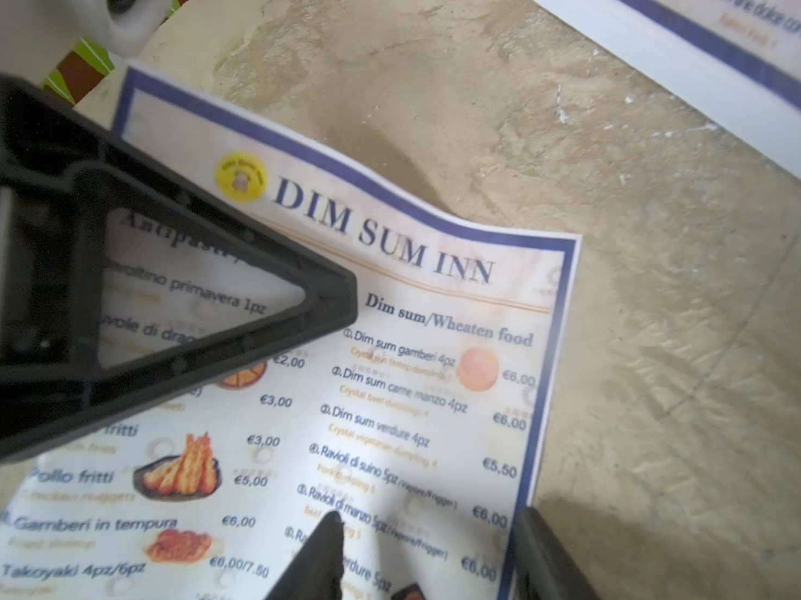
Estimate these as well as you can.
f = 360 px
lateral correction for the menu located at <157, 521>:
0.09 metres left
the menu located at <157, 521> z-depth:
0.12 metres
